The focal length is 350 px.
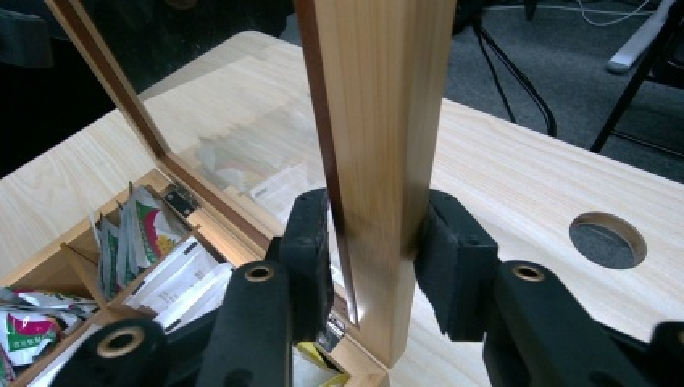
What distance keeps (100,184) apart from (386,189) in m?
0.415

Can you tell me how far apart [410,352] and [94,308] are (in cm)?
20.0

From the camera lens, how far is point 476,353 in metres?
0.230

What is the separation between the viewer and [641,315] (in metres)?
0.231

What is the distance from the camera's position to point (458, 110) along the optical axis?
377mm

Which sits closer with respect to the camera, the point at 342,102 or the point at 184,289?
the point at 342,102

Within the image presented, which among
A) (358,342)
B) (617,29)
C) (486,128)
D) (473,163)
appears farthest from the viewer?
(617,29)

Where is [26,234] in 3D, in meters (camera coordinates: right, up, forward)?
(-0.320, -0.042, 0.354)

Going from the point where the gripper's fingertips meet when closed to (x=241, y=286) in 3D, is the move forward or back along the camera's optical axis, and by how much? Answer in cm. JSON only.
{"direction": "back", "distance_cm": 5.1}

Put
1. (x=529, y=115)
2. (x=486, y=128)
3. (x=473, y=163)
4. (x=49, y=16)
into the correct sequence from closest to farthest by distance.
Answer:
(x=49, y=16), (x=473, y=163), (x=486, y=128), (x=529, y=115)

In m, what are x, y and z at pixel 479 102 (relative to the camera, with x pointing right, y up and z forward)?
(0.515, 0.337, 1.298)

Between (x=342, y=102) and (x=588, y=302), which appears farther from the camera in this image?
(x=588, y=302)

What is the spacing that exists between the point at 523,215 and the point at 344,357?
20.0 cm

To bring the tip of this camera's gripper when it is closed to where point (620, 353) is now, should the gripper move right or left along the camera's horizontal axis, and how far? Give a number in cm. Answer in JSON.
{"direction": "right", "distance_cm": 2.9}

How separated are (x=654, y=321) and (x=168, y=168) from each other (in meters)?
0.355

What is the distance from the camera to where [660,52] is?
2.435ft

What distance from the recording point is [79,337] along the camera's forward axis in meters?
0.200

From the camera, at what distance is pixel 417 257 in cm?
9.8

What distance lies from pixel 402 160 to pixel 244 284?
0.119 feet

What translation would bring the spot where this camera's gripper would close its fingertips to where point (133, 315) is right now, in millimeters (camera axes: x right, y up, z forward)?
(-137, -69, 101)

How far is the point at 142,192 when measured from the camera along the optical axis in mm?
261

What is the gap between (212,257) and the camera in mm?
237

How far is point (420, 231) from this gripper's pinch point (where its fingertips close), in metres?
0.024

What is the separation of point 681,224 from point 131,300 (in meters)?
0.392

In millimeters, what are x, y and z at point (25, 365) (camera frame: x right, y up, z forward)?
(-192, -105, 212)

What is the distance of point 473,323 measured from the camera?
77mm

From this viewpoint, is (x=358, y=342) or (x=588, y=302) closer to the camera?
(x=358, y=342)
